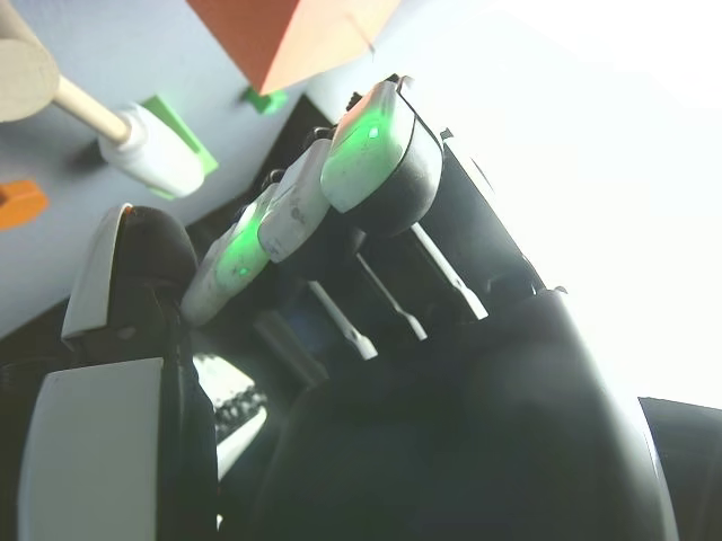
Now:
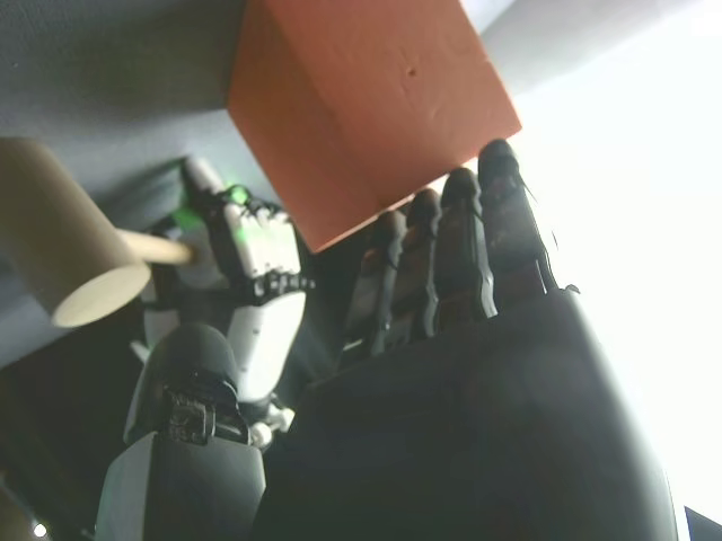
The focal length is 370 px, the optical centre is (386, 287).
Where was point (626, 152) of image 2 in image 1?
[548, 63]
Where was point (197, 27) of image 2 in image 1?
out of view
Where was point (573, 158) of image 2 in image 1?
[502, 79]
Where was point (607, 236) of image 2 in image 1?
[544, 151]
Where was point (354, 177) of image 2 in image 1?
out of view
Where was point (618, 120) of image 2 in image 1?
[536, 32]
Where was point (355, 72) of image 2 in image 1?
out of view
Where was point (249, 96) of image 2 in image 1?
out of view
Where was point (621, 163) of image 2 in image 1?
[545, 75]
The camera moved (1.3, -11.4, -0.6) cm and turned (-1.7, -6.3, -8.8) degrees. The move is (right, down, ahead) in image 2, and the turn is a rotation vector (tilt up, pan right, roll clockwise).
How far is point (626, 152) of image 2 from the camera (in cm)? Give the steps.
Same point in image 1: (548, 63)
Lens distortion: small
With the camera's turn undone = (548, 63) rotated by (1.7, 6.3, 8.8) degrees = (640, 66)
Shift in y = 66 - 152 = -86 px
Pixels from centre = 66 - 287 = -221 px
Depth = (focal length * move down - pixels from centre * move ahead) / shift = (370 * (-11.4) - (-221) * (-0.6)) / (-86) = (-4218 - 132.6) / (-86) = -4350.6 / (-86) = 50.6 cm
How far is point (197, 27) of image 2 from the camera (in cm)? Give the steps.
Same point in image 1: out of view, so can't triangulate
Estimated depth ≈ 15.3 cm
